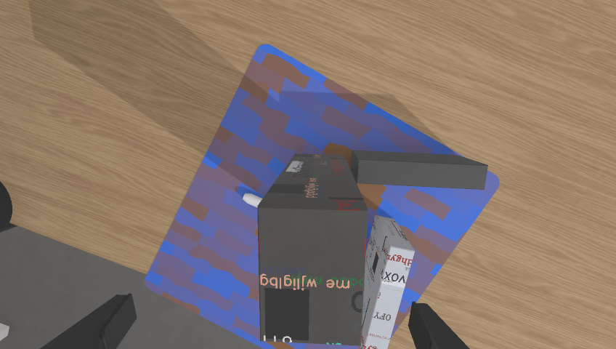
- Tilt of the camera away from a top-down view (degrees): 12°
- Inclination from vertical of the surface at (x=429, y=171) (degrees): 90°
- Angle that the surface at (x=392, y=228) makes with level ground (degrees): 90°
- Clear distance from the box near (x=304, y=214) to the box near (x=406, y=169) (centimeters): 0.8 centimetres
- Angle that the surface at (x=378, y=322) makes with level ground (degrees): 0°
